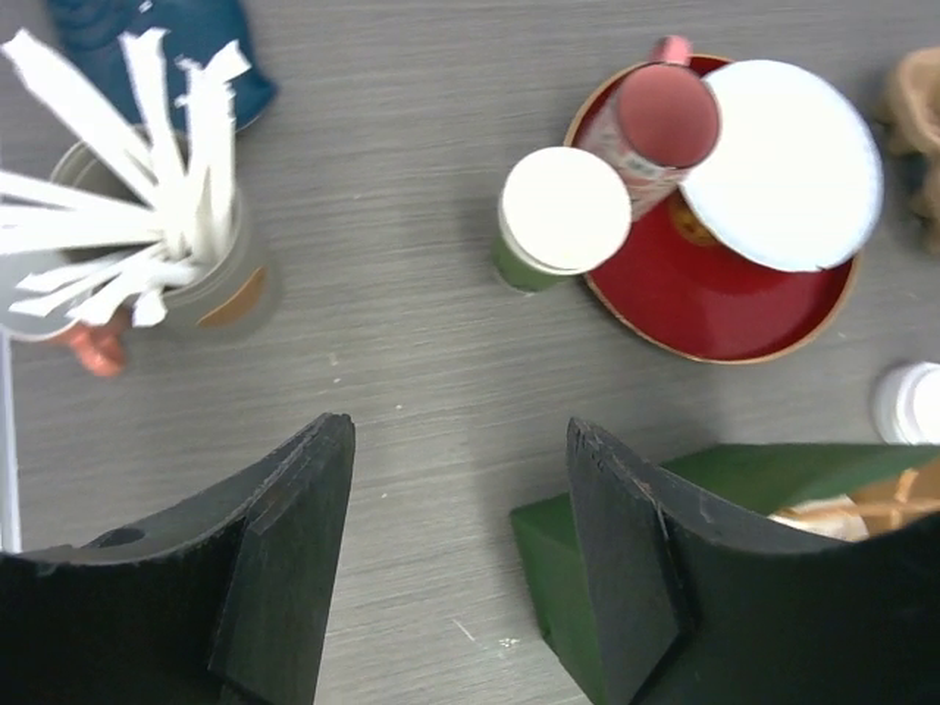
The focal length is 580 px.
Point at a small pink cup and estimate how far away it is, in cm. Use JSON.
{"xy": [654, 131], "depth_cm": 42.2}
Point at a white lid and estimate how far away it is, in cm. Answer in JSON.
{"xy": [787, 190], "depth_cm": 55.1}
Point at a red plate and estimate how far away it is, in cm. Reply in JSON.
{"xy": [713, 307], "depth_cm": 53.6}
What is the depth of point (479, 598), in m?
0.469
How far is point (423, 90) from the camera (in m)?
0.531
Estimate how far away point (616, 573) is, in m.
0.102
